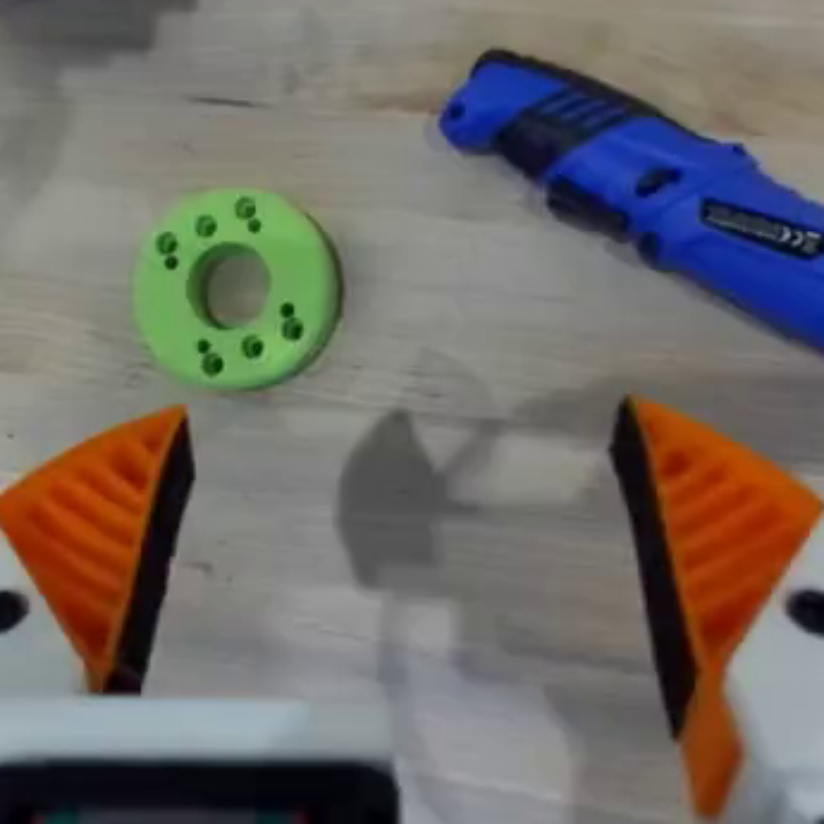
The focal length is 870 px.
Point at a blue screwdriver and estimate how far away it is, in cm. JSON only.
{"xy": [660, 187], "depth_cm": 33.2}
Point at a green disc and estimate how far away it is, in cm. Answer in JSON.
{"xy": [223, 223], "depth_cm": 37.9}
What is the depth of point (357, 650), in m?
0.377
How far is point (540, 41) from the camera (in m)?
0.384
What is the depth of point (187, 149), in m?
0.406
